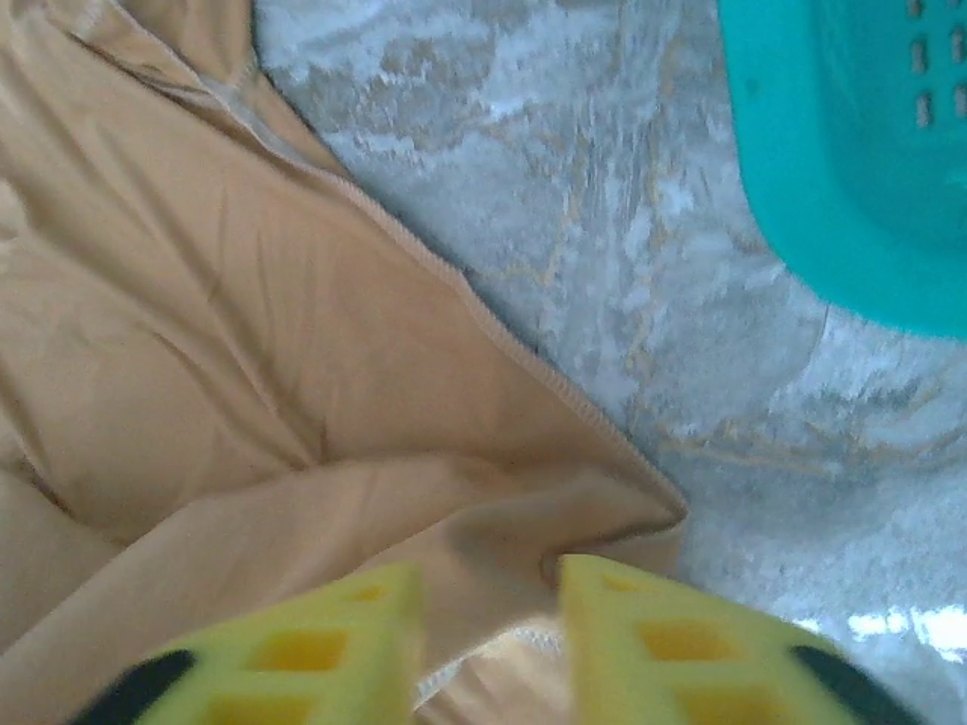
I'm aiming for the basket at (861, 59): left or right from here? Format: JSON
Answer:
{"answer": "right"}
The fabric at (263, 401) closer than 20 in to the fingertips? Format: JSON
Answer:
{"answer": true}
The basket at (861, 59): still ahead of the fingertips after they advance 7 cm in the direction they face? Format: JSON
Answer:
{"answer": true}
